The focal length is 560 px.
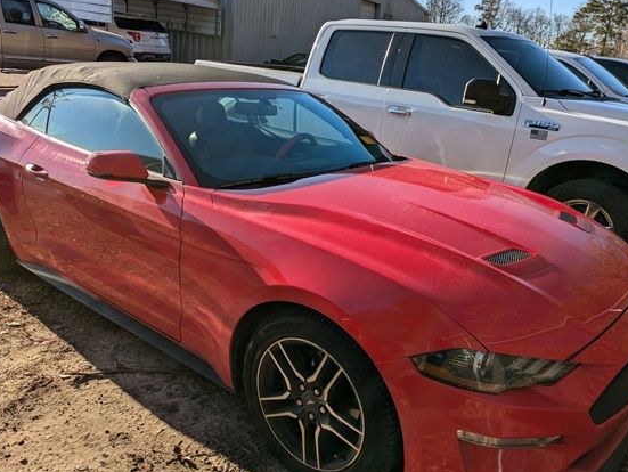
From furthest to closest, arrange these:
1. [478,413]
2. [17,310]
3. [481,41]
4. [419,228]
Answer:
[481,41], [17,310], [419,228], [478,413]

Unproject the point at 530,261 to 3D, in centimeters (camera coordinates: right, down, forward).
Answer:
(83, 10, 212)

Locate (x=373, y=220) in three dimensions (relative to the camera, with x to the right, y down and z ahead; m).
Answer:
(0.24, -0.06, 2.27)

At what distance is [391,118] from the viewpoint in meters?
5.23

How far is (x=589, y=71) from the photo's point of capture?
6.87m

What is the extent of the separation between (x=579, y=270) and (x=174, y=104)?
2069mm

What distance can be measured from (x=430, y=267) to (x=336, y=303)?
0.36 meters

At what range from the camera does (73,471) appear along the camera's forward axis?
91.6 inches

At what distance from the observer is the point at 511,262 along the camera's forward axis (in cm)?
208

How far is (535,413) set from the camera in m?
1.73

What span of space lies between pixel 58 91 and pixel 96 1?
1540 cm

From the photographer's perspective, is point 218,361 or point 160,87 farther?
point 160,87

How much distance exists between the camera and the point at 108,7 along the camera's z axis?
54.5 ft

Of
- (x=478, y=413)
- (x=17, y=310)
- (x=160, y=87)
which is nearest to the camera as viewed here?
(x=478, y=413)

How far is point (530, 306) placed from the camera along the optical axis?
6.18 feet

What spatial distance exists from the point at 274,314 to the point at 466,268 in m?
0.76

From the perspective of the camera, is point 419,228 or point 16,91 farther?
point 16,91

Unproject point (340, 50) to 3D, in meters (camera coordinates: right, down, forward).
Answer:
(0.27, -1.91, 5.73)

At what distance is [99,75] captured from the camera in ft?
10.6

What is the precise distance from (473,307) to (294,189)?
1.06m

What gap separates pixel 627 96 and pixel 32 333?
6.18 m

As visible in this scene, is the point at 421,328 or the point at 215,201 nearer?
the point at 421,328

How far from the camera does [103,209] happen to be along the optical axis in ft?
9.42
